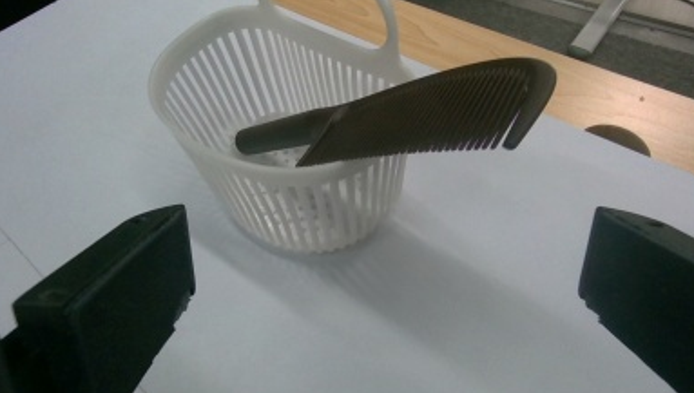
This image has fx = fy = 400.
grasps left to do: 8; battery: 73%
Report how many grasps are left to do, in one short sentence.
There are 8 grasps left to do.
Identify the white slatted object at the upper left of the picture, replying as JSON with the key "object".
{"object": "basket"}
What depth would a depth sensor at the camera report for the white slatted basket at (240, 118) (m)? Number only.
0.279
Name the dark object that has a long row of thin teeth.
a comb
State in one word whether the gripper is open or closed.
Open
